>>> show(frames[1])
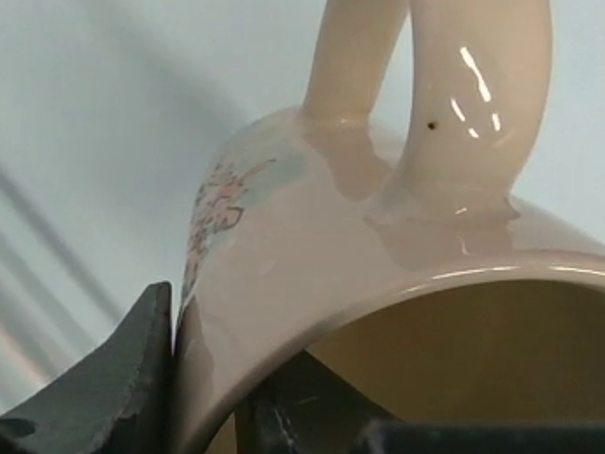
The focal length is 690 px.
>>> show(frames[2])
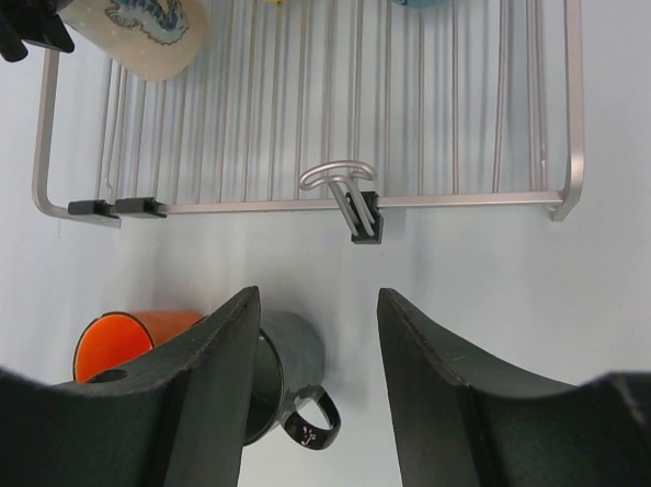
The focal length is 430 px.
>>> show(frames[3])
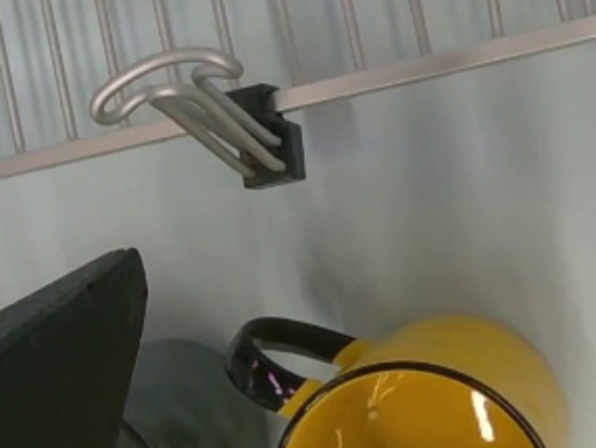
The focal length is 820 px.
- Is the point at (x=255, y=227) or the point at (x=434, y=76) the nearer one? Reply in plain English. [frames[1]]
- Pretty sure it's the point at (x=434, y=76).
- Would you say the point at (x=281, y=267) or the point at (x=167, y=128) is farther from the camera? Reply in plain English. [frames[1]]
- Looks like the point at (x=167, y=128).
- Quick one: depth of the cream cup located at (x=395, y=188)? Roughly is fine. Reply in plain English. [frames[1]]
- Maybe 11 centimeters.
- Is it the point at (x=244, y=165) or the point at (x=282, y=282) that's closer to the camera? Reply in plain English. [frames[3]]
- Looks like the point at (x=244, y=165).
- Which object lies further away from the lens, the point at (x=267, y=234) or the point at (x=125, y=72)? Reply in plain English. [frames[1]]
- I think the point at (x=125, y=72).
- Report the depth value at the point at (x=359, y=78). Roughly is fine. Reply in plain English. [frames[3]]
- 25 centimeters, roughly.
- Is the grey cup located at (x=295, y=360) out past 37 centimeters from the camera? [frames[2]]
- No.
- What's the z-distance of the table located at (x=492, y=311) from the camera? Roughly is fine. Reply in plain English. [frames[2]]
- Approximately 31 centimeters.
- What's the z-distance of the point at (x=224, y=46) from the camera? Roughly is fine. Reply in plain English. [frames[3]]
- 34 centimeters, roughly.
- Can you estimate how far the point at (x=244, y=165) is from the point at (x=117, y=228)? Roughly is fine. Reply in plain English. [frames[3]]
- About 12 centimeters apart.
